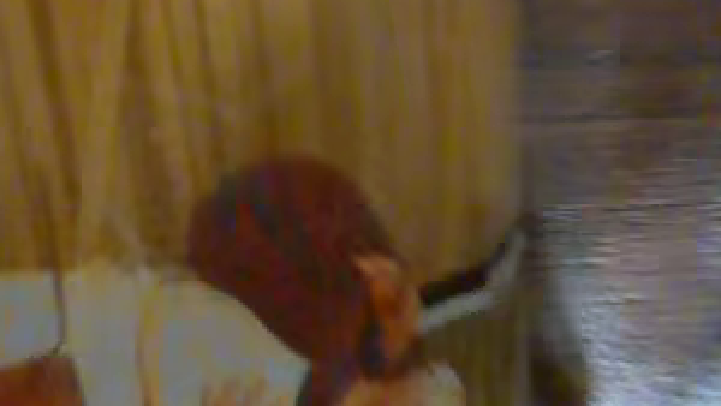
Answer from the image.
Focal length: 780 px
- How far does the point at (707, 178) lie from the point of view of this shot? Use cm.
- Around 9.9 cm.
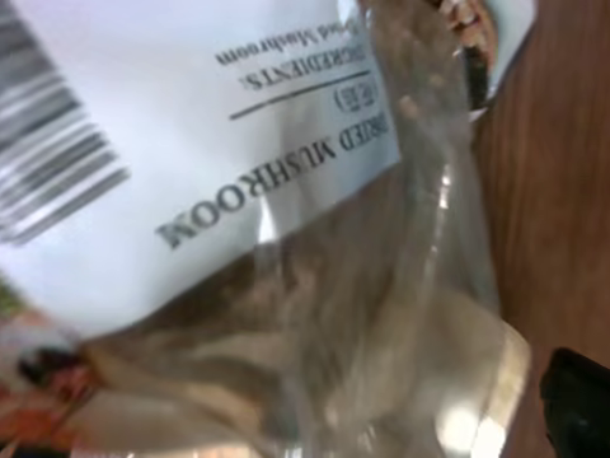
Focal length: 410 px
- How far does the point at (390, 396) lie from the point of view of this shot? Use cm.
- Around 6.9 cm.
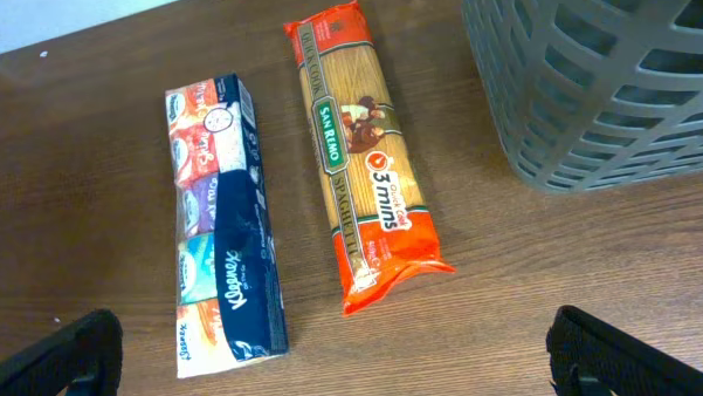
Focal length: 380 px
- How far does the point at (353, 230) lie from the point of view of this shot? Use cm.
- Around 30.9 cm.
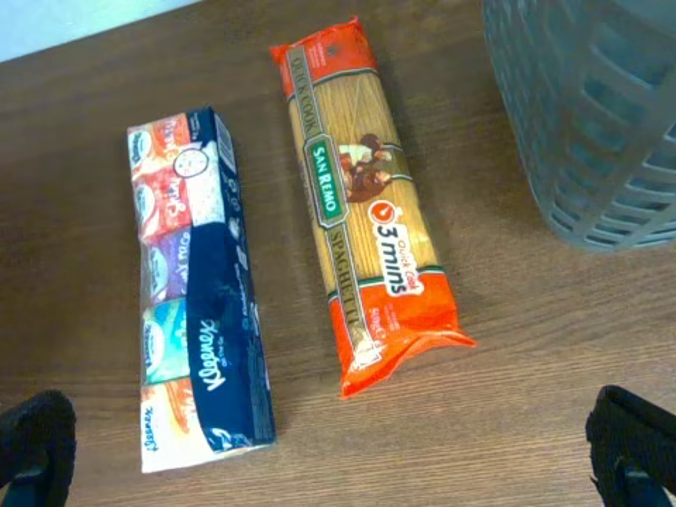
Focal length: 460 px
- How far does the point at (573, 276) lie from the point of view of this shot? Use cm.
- Around 31.3 cm.
